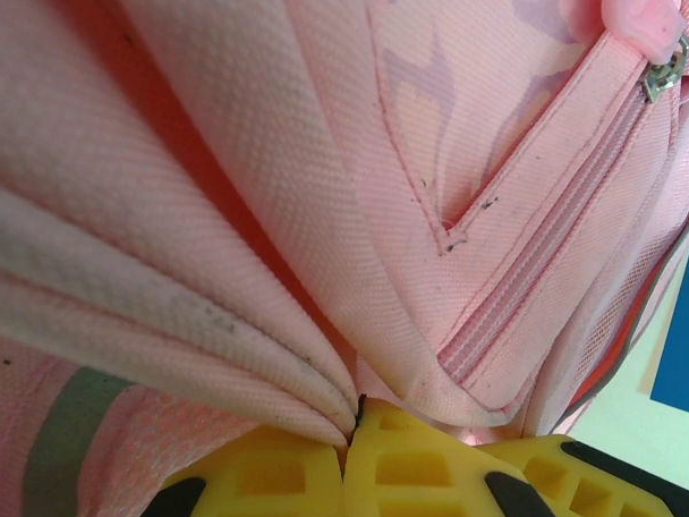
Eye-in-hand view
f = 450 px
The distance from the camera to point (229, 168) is 6.4 cm.
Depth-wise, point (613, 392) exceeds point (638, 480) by 54.7 cm.
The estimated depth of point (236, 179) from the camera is 6.4 cm.
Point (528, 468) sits 12.8 cm from the camera.
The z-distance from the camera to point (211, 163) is 6.4 cm.
